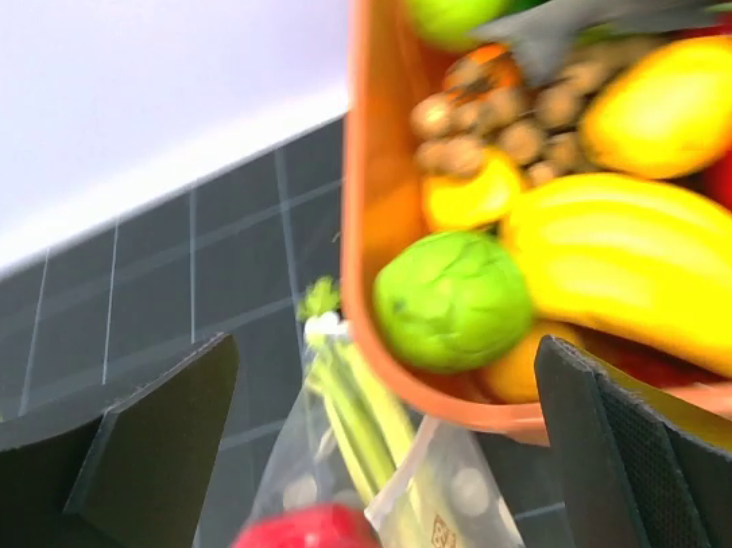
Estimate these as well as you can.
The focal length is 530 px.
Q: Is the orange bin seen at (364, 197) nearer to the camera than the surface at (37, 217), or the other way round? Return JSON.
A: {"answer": "orange bin seen at (364, 197)"}
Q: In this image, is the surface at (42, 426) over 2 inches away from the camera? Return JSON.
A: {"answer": true}
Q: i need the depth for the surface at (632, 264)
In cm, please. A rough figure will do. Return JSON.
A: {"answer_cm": 24}
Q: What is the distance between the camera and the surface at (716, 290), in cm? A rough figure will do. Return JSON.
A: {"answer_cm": 23}
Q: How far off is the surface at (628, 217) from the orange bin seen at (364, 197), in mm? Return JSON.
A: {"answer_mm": 134}
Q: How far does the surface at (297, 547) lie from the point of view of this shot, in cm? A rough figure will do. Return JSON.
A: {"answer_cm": 34}
